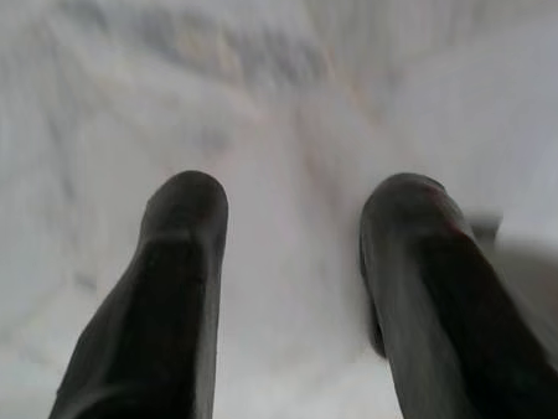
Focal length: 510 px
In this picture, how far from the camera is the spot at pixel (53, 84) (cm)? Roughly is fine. 68 cm from the camera.
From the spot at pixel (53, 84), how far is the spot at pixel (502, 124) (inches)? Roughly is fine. About 24 in.
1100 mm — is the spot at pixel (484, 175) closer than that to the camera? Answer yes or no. Yes
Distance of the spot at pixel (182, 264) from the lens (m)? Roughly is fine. Somewhere near 0.07 m.
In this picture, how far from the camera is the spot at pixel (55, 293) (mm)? 695 mm.
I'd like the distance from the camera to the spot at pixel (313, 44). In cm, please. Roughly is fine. It's 64 cm away.
